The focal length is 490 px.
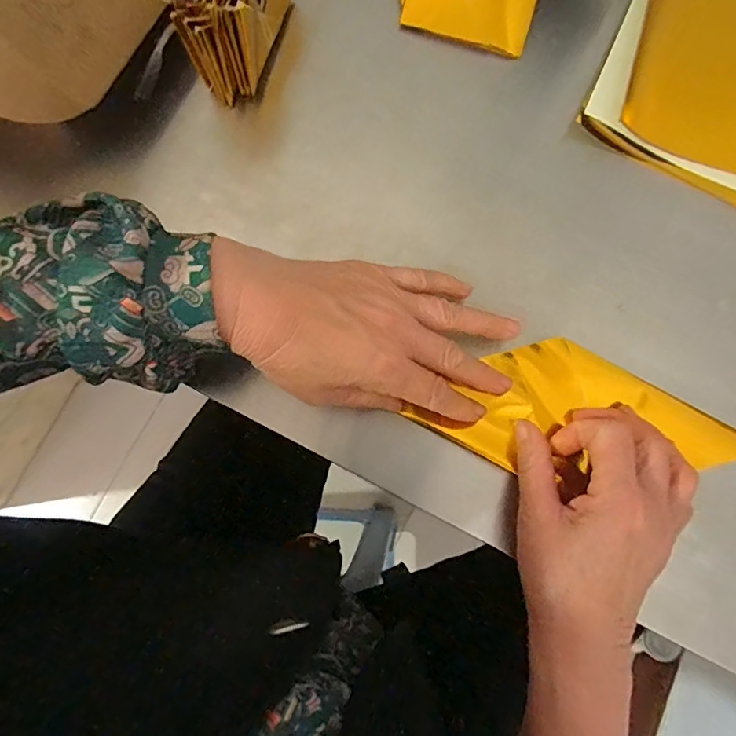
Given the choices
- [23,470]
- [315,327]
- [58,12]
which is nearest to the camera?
[315,327]

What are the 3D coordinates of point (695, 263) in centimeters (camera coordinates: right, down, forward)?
(23.4, -7.5, 33.3)

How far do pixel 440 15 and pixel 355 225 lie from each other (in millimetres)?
173

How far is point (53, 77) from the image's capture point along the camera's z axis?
30.9 centimetres

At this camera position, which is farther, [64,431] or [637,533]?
[64,431]

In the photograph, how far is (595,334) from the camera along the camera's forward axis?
1.079 feet

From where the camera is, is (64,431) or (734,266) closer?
(734,266)

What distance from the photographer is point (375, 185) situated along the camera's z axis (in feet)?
1.124

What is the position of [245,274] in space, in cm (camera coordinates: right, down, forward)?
(-6.0, -4.6, 23.8)

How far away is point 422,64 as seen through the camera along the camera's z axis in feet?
1.163

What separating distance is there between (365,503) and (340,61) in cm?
82.9

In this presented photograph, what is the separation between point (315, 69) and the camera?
35.9cm

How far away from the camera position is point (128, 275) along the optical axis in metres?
0.217

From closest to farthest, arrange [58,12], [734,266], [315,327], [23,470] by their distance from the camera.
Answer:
1. [315,327]
2. [58,12]
3. [734,266]
4. [23,470]

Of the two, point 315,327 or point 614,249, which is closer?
point 315,327

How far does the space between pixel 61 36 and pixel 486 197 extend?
0.294 meters

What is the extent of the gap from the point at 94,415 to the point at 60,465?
105 mm

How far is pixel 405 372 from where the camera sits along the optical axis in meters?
0.274

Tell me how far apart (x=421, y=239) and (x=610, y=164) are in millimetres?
156

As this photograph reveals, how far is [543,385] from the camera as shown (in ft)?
1.046

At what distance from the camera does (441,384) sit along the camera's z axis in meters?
0.292

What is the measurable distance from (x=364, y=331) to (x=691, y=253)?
253mm

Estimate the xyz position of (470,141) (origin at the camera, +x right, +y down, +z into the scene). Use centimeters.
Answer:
(7.7, -17.0, 35.0)
